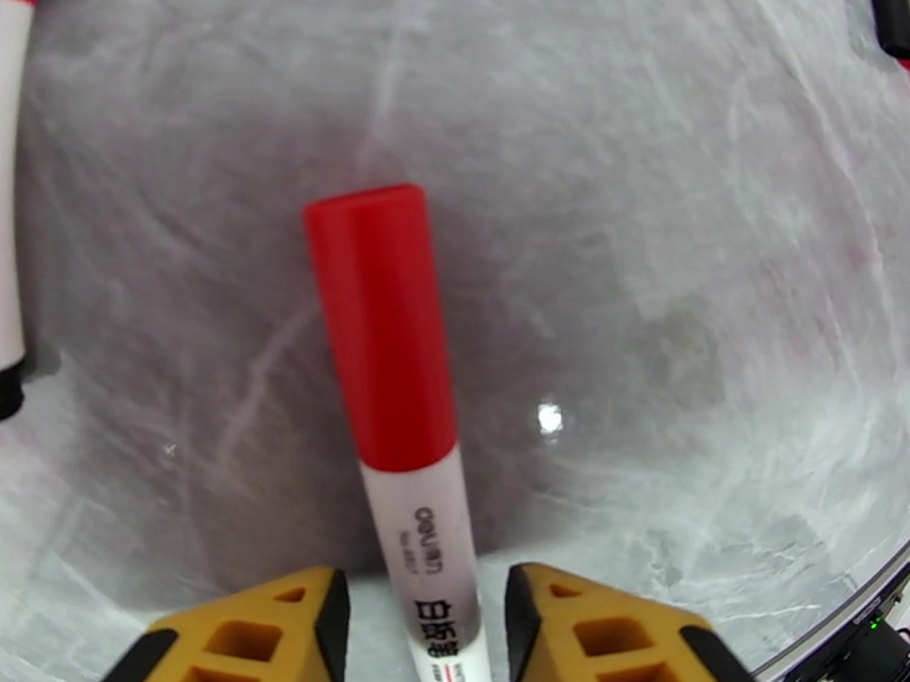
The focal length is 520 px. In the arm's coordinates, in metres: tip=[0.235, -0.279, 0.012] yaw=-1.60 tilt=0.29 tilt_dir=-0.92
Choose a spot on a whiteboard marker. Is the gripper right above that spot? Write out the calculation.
Whiteboard marker: pixel (437, 591)
Spot straight below the gripper: (445, 587)
Error right in the image ~ -0.004 m
Error up in the image ~ 0.009 m
Image right, in the arm's axes = (cos(yaw), sin(yaw)) = (cos(-1.60), sin(-1.60)) = (-0.029, -1.000)
Image up, in the arm's axes = (-sin(yaw), cos(yaw)) = (1.000, -0.029)
Move = error right * image right + error up * image up = -0.004 * (-0.029, -1.000) + 0.009 * (1.000, -0.029) = (0.009, 0.004) m
Goal = tip + move = (0.235, -0.279) + (0.009, 0.004) = (0.244, -0.275) m
Distance to move = sqrt(0.009**2 + 0.004**2) = 0.010 m
Lined up (within 0.02 m)? 0.010 < 0.02, so yes
